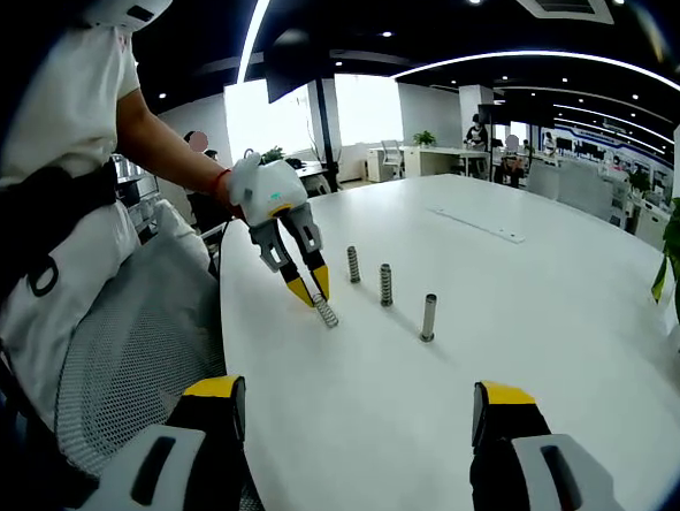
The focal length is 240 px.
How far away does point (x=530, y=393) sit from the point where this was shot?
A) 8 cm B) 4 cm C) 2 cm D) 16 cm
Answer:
D)
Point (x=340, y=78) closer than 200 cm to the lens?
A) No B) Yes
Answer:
A)
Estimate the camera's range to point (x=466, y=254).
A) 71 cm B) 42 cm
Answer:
B)
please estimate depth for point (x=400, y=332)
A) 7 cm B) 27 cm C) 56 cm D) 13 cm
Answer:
B)
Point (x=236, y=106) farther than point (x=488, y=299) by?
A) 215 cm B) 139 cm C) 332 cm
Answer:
C)
